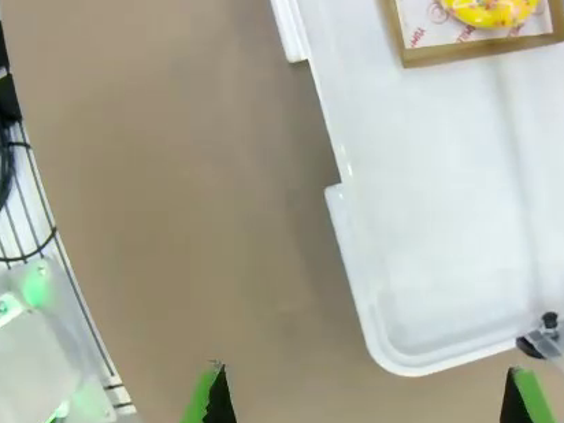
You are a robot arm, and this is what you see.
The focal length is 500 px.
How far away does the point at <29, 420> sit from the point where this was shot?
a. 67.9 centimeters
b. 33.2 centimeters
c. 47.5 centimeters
c.
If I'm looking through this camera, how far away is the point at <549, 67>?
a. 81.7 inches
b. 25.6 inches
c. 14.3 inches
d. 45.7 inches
c.
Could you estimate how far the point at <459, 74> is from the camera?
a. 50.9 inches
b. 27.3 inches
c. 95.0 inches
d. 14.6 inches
d.
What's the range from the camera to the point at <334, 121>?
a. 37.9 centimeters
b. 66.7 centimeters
a.
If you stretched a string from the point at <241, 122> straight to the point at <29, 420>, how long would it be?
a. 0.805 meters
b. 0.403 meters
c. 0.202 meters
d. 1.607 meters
b.
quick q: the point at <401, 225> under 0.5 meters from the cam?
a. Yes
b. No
a.
